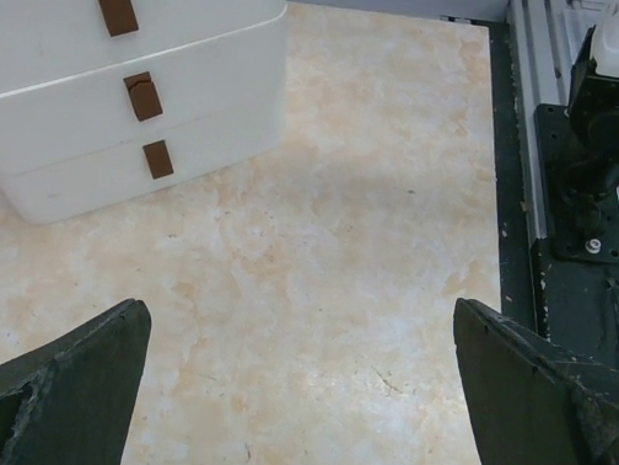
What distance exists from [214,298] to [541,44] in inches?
20.16

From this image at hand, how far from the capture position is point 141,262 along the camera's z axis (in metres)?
0.475

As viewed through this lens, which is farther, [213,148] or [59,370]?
[213,148]

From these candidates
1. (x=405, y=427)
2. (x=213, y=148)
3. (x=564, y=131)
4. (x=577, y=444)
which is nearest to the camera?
(x=577, y=444)

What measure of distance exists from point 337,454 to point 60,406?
33.4cm

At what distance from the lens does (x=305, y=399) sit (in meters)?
0.415

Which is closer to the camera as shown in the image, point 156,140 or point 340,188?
point 156,140

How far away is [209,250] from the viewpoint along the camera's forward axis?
19.08 inches

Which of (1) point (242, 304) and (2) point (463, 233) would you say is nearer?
(1) point (242, 304)

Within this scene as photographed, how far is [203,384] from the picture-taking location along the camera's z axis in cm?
41.7

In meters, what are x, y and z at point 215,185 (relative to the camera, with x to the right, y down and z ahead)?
(-0.093, -0.046, 0.526)

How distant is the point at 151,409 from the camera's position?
40.4cm

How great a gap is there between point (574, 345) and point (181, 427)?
329mm

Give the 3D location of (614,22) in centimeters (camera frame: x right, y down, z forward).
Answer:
(22.1, -15.2, 39.0)

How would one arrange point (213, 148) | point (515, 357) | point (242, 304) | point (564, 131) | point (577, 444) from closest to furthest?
1. point (577, 444)
2. point (515, 357)
3. point (242, 304)
4. point (213, 148)
5. point (564, 131)

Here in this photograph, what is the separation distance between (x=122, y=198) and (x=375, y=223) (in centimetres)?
24.3

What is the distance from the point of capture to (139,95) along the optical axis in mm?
410

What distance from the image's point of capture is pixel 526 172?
21.90 inches

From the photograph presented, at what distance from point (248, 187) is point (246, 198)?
1.4 cm

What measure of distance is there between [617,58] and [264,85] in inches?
11.09

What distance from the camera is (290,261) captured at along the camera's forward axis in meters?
0.483

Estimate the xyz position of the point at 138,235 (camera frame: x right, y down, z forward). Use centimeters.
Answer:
(-15.9, 0.3, 49.0)

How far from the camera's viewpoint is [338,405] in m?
0.413
